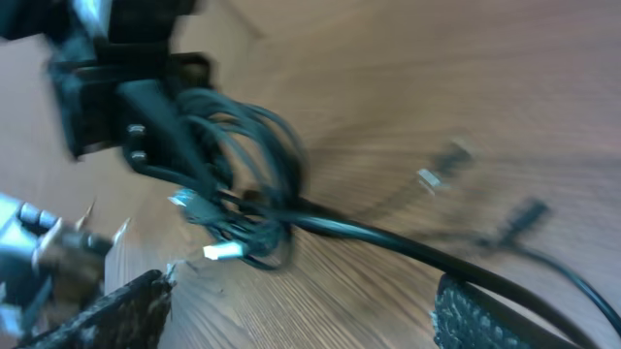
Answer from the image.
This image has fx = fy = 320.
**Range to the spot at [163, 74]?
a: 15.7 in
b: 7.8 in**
b: 7.8 in

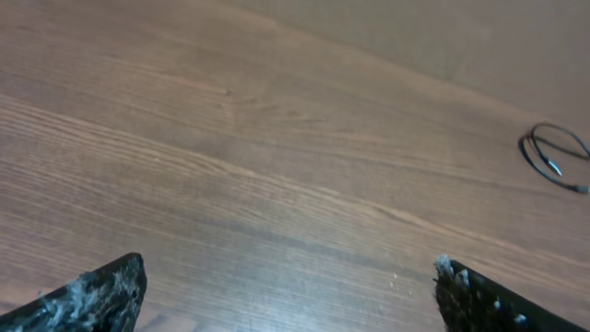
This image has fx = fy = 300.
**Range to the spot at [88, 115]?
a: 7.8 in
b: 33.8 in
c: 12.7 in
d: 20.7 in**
c: 12.7 in

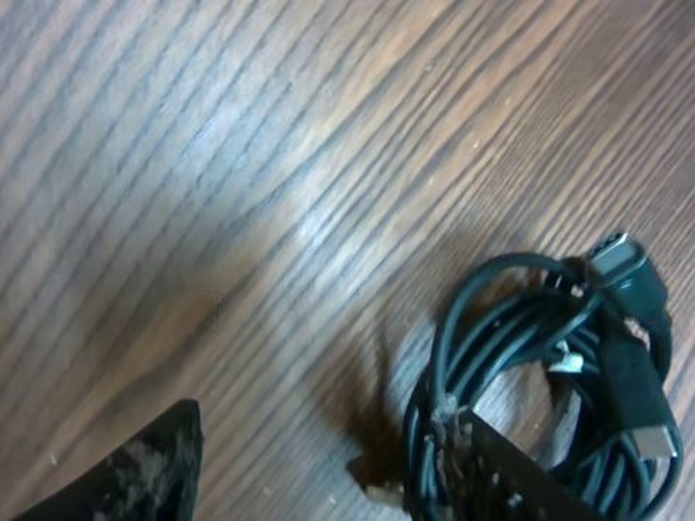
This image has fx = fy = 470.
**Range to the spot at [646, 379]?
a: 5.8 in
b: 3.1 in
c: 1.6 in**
a: 5.8 in

